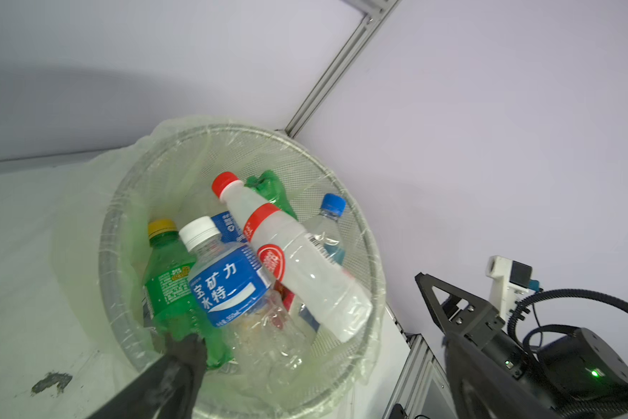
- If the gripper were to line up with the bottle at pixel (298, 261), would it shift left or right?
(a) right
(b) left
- (b) left
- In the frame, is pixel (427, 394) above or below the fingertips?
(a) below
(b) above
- (a) below
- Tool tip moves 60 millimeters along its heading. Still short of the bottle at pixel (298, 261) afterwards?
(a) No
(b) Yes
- (b) Yes
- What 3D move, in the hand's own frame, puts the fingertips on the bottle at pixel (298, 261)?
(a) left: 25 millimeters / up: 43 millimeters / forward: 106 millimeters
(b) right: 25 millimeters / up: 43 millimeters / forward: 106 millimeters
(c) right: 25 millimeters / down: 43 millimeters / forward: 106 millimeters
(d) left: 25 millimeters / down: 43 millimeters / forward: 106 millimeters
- (d) left: 25 millimeters / down: 43 millimeters / forward: 106 millimeters
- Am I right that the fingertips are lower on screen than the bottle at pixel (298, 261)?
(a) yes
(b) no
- (a) yes
